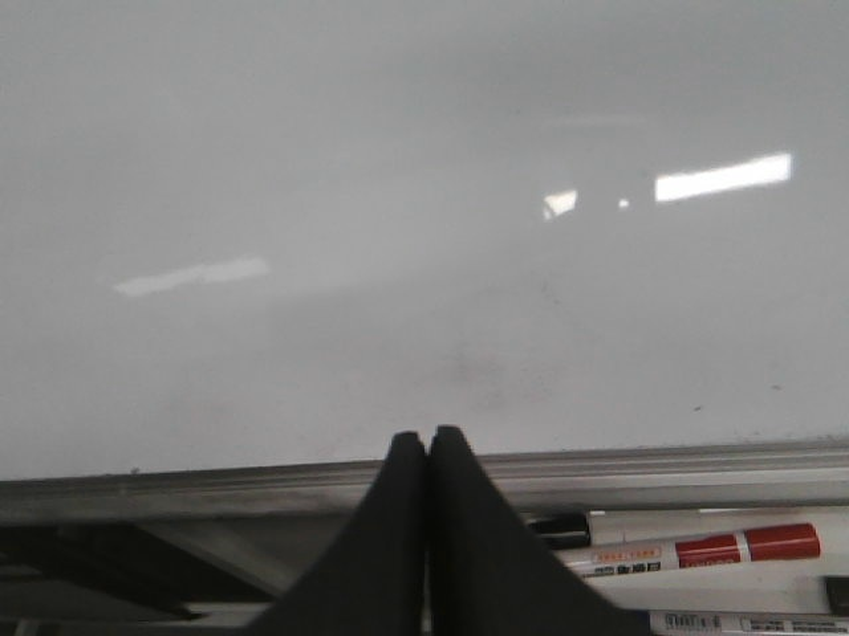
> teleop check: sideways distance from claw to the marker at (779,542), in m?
right: 0.103
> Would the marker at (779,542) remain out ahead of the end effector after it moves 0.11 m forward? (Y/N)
N
